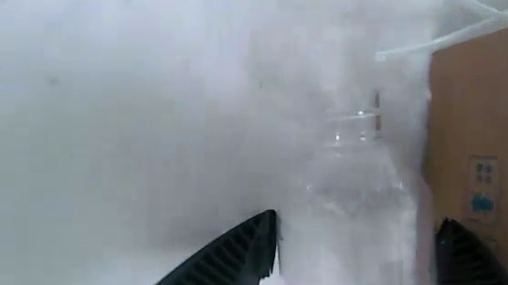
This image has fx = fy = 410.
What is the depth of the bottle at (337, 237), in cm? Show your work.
Real span ≈ 5.2 cm
Edge pixels: (280, 237), (416, 237)
Span in pixels = 416 - 280 = 136 px
Depth = focal length * real span / span in pixels = 410 * 5.2 / 136 = 15.7 cm
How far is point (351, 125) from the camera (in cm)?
15.1
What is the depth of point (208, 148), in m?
0.14
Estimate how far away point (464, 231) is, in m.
0.13
